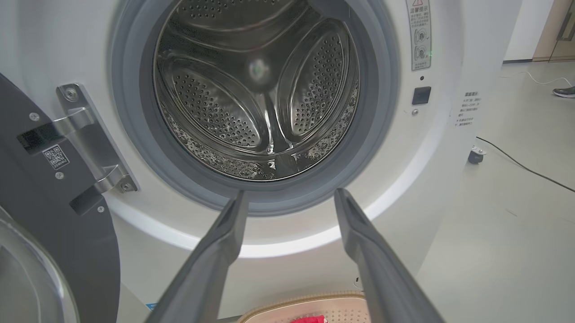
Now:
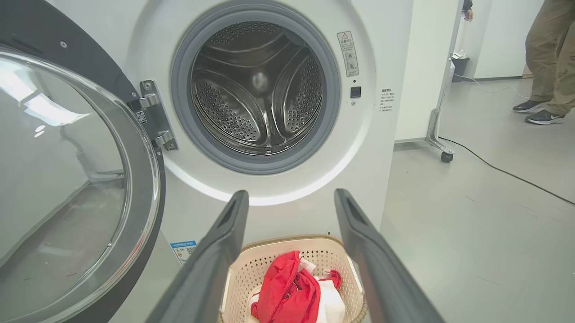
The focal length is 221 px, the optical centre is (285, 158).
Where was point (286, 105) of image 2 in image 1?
[293, 101]
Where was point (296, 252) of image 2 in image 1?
[317, 315]
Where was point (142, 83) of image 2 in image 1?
[60, 90]
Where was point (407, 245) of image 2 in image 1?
[448, 281]
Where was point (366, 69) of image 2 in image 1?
[444, 60]
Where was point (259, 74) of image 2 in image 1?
[259, 62]
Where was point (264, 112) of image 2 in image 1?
[265, 111]
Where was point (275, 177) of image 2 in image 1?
[288, 218]
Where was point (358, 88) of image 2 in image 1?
[426, 89]
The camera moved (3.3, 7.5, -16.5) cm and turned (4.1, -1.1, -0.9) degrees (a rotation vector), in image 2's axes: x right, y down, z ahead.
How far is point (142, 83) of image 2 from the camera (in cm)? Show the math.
Match in image 1: (60, 90)
Lens distortion: too large to triangulate
Depth by eye ≈ 38.1 cm
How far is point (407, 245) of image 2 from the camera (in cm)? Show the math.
Match in image 1: (448, 281)
Lens distortion: too large to triangulate
Depth by eye ≈ 64.0 cm
